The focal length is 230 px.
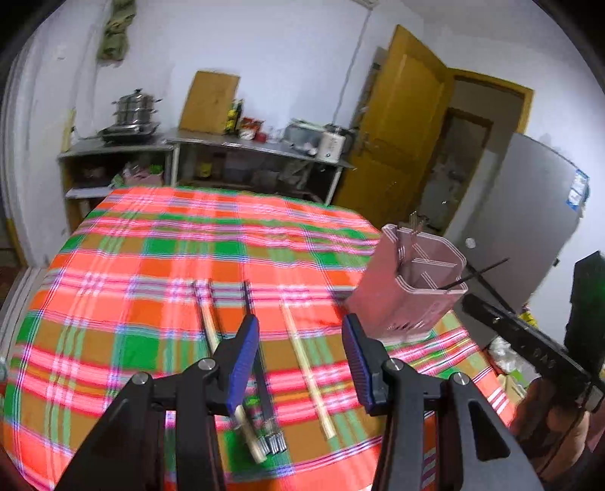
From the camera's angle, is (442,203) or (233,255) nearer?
(233,255)

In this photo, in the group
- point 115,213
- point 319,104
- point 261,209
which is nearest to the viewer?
point 115,213

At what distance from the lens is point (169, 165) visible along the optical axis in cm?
101.4

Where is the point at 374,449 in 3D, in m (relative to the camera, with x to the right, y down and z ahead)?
(0.080, 0.199, 0.174)

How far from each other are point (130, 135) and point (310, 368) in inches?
50.67

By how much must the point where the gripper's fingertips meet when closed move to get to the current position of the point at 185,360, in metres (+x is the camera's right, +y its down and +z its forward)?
(-0.121, 0.072, 0.081)

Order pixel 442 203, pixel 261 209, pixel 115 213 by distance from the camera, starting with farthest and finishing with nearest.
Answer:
pixel 442 203, pixel 261 209, pixel 115 213

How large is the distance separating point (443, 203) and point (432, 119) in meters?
2.363

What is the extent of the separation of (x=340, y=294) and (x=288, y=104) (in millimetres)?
1575

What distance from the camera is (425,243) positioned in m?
0.327

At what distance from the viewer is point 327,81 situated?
1.373 m

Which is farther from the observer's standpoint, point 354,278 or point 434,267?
point 354,278

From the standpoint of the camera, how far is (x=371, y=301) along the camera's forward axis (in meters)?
0.303

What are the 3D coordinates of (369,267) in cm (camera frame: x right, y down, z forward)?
(9.9, 1.1, 31.8)

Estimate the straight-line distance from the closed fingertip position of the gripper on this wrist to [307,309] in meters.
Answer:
0.201

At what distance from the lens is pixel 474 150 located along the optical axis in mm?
2286

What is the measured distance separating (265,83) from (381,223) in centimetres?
153.3

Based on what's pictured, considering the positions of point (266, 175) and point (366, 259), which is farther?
point (266, 175)

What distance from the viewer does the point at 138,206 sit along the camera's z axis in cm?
41.0

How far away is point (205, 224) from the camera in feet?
1.395

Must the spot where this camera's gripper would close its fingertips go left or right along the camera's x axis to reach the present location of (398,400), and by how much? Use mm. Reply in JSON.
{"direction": "right", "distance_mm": 32}

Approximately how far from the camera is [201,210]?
477 millimetres

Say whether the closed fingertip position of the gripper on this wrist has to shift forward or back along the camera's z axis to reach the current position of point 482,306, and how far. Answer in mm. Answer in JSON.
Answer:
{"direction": "forward", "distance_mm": 20}

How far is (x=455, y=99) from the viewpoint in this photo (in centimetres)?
212.5

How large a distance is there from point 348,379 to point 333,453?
9.6cm

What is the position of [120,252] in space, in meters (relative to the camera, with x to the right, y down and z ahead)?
(-0.281, -0.011, 0.288)

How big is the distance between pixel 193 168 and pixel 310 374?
149.1cm
